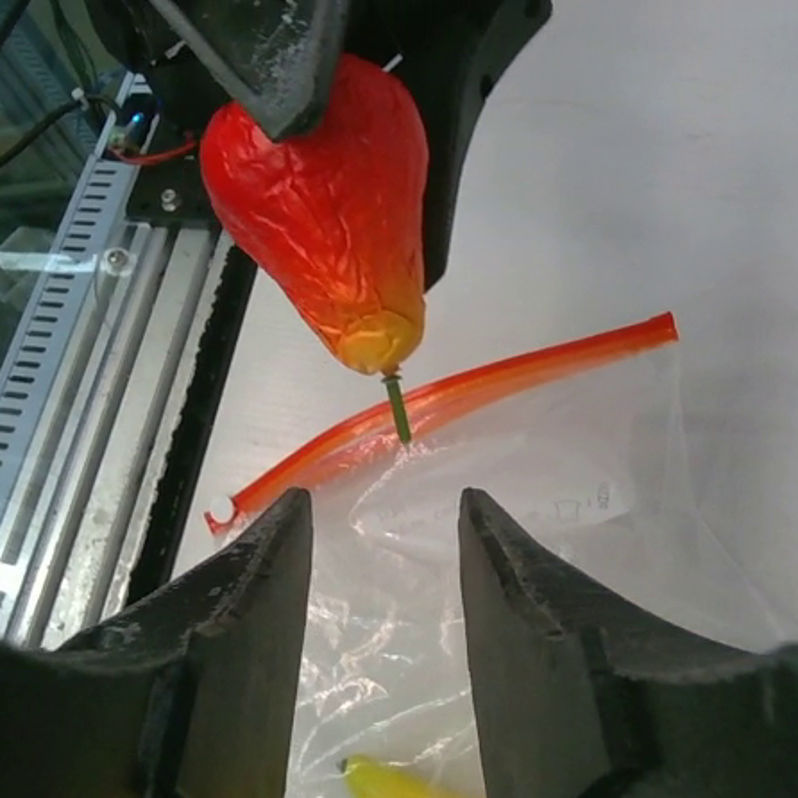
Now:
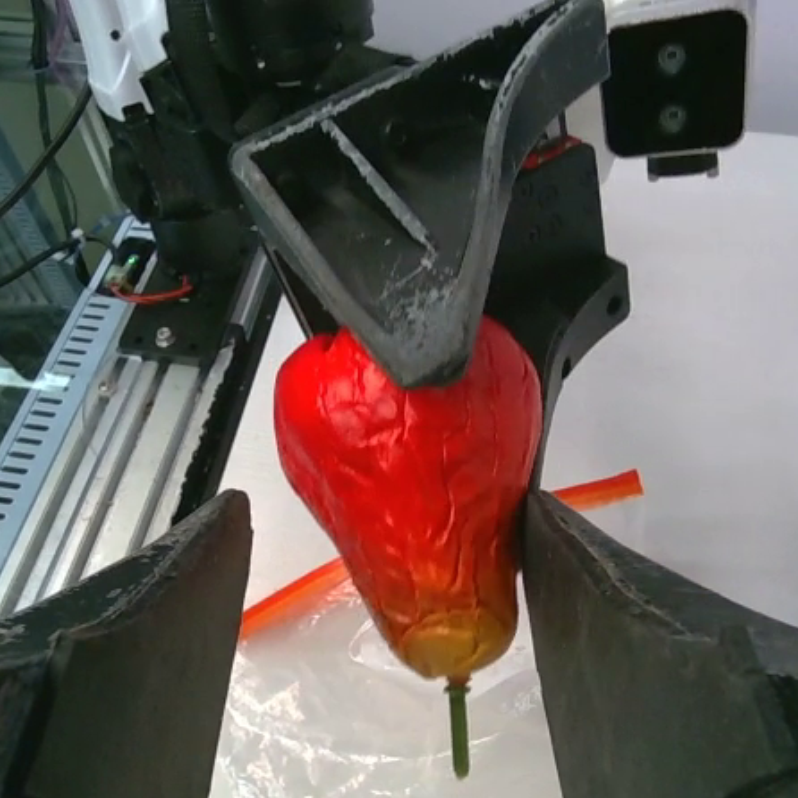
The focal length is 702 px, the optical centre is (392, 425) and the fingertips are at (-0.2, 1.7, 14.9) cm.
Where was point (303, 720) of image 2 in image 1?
[320, 587]
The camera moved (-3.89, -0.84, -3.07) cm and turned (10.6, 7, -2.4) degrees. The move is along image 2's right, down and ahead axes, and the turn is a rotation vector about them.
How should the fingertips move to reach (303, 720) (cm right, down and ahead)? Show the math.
In image 1: (320, 587)
Lens distortion: small
Without the rotation = (320, 587) rotated by (-10.6, -7, 2.4) degrees = (214, 732)
Parallax in x = 214 - 303 = -89 px
Pixels from centre = 214 - 392 = -178 px
Depth = (focal length * move right - pixels from centre * move ahead) / parallax = (702 * (-3.89) - (-178) * (-3.07)) / (-89) = (-2730.78 - 546.46) / (-89) = -3277.24 / (-89) = 36.8 cm
Right of the camera = (x - centre x) * depth / focal length = (303 - 392) * 36.8 / 702 = -4.7 cm
Down from the camera = (y - centre y) * depth / focal length = (720 - 425) * 36.8 / 702 = 15.5 cm
Offset = (right, down, depth) - fingertips = (-4.7, 15.5, 36.8) - (-0.2, 1.7, 14.9) = (-4.5, 13.8, 21.9) cm
Between the fingers? no
